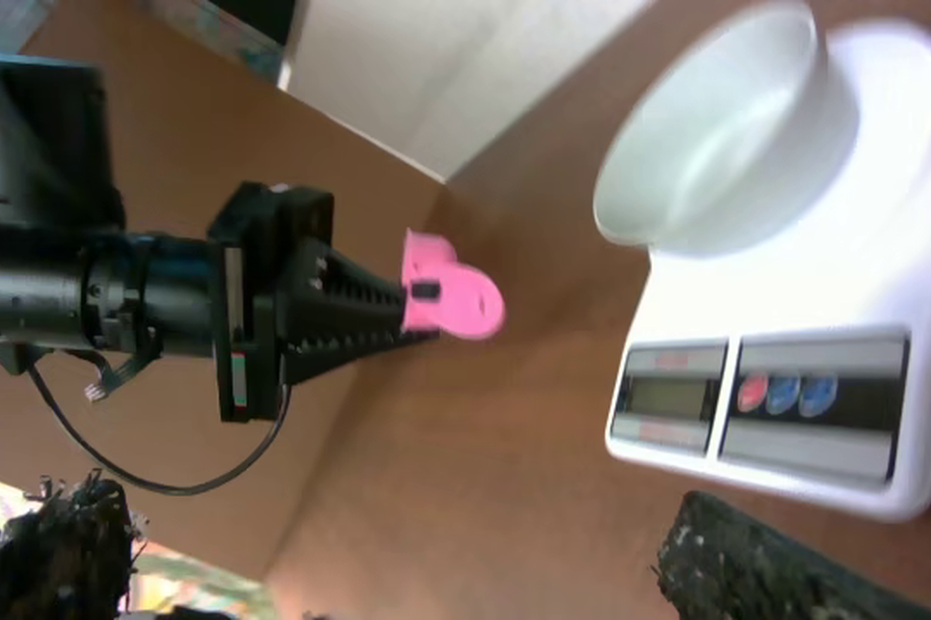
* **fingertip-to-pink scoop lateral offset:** 16 mm to the right
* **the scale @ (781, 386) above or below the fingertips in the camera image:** above
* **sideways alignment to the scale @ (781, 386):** 154 mm to the right
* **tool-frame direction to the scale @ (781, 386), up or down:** down
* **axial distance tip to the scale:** 124 mm
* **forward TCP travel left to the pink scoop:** 88 mm
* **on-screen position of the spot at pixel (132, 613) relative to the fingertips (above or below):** below
